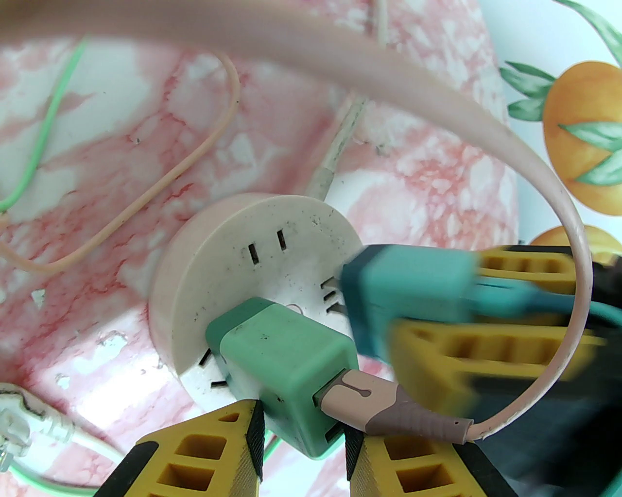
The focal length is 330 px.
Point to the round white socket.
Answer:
[287, 219]

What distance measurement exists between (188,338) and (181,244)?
0.033 metres

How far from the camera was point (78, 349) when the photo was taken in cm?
10.1

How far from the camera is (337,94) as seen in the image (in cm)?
16.6

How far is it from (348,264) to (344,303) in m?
0.014

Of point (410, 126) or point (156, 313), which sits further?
point (410, 126)

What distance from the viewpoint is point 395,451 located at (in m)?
0.070

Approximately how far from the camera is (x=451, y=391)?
0.067 meters

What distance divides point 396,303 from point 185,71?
4.68 inches

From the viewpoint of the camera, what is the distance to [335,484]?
23.0 cm

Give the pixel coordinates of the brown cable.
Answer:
[378,403]

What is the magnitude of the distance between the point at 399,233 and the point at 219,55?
16.1 cm

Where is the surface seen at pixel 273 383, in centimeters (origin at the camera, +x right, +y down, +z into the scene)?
(-0.7, 3.3, 7.6)

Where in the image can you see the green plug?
(287,354)

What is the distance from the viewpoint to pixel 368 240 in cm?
19.9

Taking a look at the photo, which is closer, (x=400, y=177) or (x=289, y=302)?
(x=289, y=302)

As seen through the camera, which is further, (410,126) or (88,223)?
(410,126)

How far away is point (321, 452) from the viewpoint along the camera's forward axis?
84 millimetres

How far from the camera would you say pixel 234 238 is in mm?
106

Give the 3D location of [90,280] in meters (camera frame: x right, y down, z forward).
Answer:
(-0.079, 0.011, 0.102)

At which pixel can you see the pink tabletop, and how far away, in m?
(121, 146), 0.103 m
